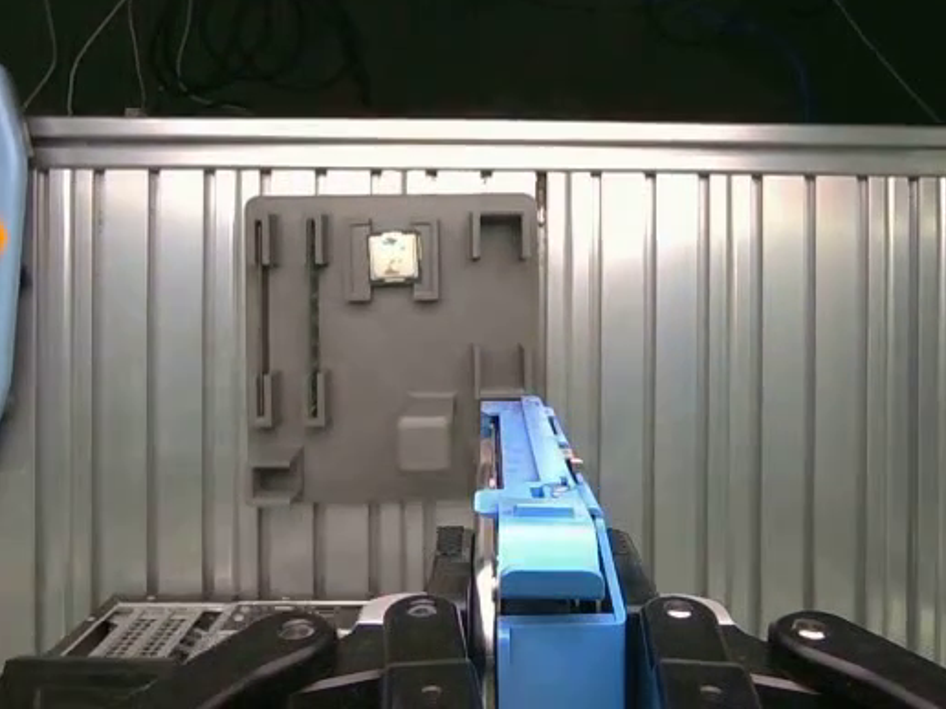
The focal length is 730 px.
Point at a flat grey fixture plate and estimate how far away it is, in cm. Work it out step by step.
Position in the image: (387, 352)
Opposite edges: (387, 196), (392, 502)
Size in pixels = sqrt((392 - 387)^2 + (502 - 196)^2) = 306 px
Real size ≈ 21.8 cm
Depth = focal length * real size / size in pixels = 730 * 21.8 / 306 = 52.0 cm
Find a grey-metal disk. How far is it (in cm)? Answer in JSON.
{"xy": [395, 257], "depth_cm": 50.4}
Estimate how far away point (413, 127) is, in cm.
52.5
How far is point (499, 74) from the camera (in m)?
1.355
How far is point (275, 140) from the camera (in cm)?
52.4
